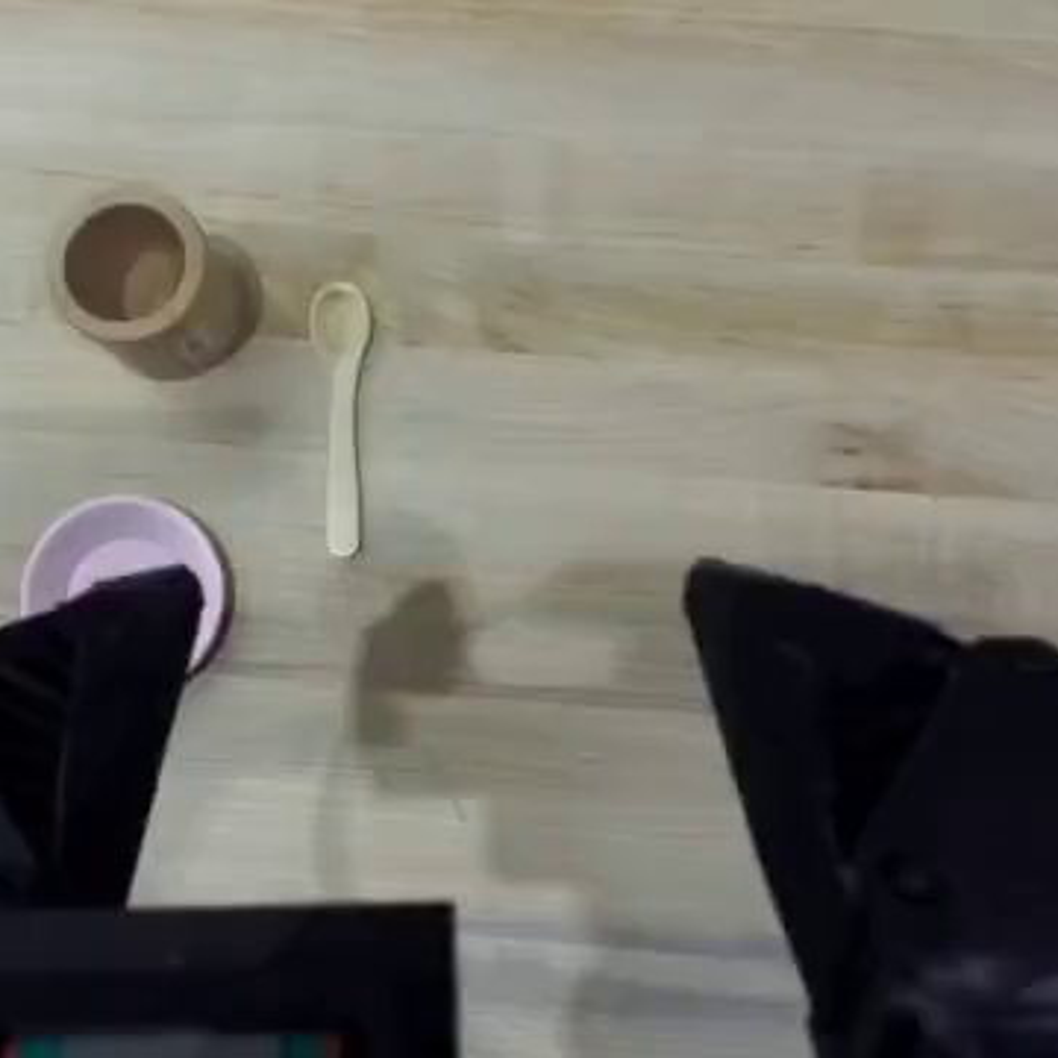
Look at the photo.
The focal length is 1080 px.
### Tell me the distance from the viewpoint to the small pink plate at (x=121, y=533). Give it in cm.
42.3 cm, roughly.

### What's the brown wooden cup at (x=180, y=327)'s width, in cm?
Just about 7.5 cm.

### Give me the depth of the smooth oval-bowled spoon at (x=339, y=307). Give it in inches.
Close to 17.1 in.

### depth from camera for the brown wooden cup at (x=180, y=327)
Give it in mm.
That's 387 mm.

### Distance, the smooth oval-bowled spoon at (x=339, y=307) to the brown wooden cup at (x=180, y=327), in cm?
Roughly 7.2 cm in a straight line.

